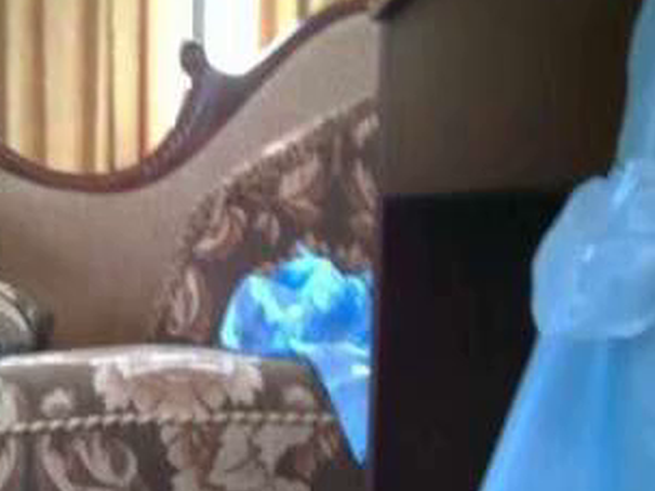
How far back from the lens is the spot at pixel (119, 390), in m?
0.92 m

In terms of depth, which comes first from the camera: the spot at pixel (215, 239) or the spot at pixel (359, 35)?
the spot at pixel (215, 239)

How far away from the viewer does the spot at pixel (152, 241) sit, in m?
1.75 m

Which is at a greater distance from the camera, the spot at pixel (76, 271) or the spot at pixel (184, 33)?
the spot at pixel (184, 33)

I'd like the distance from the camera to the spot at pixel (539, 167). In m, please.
0.39 m

